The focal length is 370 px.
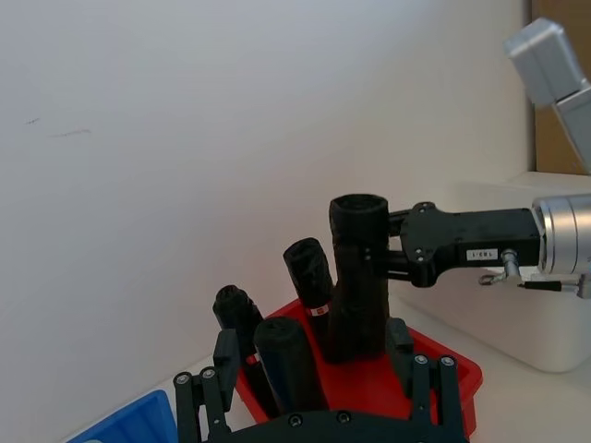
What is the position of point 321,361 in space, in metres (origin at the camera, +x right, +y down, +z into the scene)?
(0.031, 0.184, 0.462)

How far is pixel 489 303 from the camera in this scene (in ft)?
1.230

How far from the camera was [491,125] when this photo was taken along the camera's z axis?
2.483ft

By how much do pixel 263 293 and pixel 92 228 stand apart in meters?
0.257

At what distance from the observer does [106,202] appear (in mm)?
439

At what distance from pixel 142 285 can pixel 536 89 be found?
0.463 m

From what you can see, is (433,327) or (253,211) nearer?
(433,327)

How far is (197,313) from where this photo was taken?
520 millimetres

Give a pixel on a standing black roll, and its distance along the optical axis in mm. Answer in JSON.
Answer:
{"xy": [283, 359], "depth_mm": 273}

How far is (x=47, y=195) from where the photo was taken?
40.8cm

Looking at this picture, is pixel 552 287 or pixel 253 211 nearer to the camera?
pixel 552 287

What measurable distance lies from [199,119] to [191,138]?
27mm

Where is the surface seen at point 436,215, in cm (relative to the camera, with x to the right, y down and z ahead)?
(11.4, -0.1, 29.9)

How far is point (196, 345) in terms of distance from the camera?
52.8 cm

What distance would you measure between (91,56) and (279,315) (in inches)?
14.83

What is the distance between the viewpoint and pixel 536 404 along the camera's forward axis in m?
0.337

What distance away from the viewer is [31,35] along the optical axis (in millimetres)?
379

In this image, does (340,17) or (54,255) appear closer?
(54,255)
